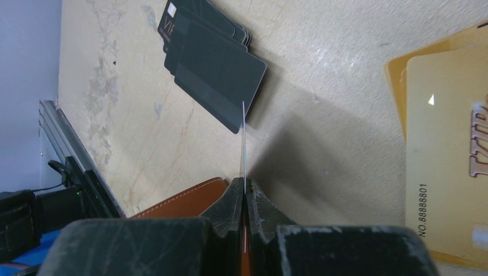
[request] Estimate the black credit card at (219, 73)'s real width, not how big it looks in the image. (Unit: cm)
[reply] 5.3 centimeters wide.
